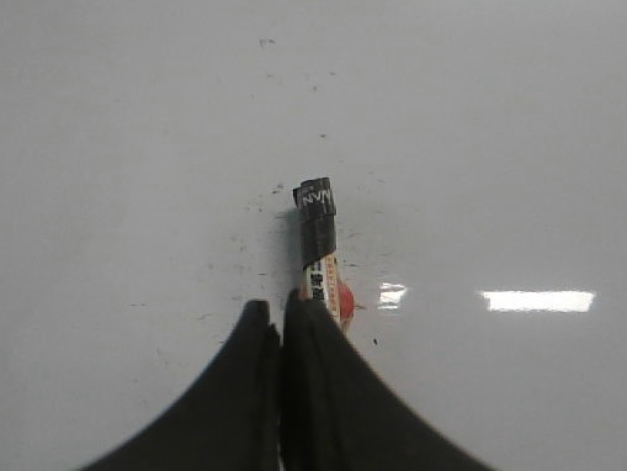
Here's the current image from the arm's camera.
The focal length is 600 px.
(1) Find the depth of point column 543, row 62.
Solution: 35.4 centimeters.
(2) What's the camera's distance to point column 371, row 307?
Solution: 33.7 centimeters.
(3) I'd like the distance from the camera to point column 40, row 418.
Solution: 33.6 centimeters.
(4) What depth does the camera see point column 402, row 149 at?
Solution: 35.0 centimeters.
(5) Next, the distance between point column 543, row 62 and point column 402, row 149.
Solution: 9.7 centimeters.
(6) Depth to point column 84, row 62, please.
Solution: 36.6 centimeters.
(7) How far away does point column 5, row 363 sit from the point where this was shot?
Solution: 34.1 centimeters.
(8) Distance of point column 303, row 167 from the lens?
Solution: 35.0 centimeters.
